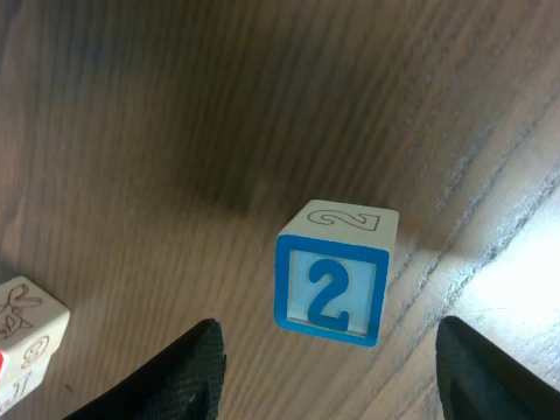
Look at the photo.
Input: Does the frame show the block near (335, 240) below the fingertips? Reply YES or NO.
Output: NO
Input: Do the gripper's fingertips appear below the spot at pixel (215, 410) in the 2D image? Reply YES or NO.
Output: NO
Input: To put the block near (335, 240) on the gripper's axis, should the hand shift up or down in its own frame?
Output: up
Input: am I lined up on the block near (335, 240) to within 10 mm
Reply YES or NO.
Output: NO
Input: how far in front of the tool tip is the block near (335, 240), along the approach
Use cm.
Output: about 0.8 cm
